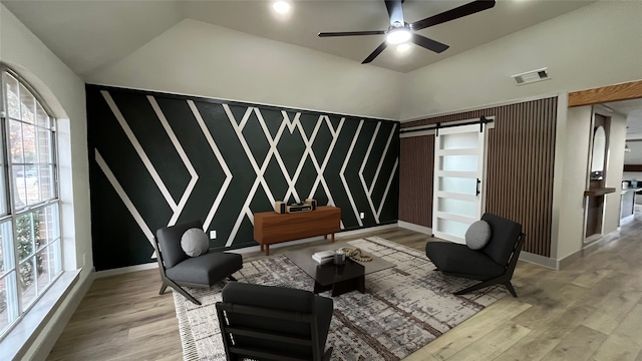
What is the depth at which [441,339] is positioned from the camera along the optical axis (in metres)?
2.25

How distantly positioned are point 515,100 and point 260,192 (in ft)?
14.5

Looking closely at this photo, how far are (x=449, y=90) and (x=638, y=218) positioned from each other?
271 inches

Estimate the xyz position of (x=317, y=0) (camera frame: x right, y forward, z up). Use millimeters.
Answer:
(-35, 2602, 1805)

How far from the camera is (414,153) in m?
5.91

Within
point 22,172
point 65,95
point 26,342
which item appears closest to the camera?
point 26,342

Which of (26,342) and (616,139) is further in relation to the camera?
(616,139)

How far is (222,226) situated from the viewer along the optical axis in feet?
14.1

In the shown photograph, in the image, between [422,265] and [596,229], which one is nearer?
[422,265]

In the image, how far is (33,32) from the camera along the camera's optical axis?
2008 mm

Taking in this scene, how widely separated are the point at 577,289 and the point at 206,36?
17.9 feet

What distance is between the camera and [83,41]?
242 centimetres

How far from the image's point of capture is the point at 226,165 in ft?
14.1

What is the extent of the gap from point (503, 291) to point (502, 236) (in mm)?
655

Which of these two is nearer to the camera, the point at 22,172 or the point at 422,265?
the point at 22,172

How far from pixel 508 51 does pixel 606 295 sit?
321 cm

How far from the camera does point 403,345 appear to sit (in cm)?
217

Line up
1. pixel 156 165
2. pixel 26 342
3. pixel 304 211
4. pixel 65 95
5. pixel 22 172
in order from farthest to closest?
pixel 304 211
pixel 156 165
pixel 65 95
pixel 22 172
pixel 26 342

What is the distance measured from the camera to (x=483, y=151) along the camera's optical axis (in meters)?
4.60

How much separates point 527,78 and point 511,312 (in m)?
3.15

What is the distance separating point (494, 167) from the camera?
14.7ft

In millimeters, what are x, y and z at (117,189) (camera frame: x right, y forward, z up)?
(-2795, 3570, -117)

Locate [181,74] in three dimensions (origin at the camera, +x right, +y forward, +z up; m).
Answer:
(-1.93, 3.58, 1.46)
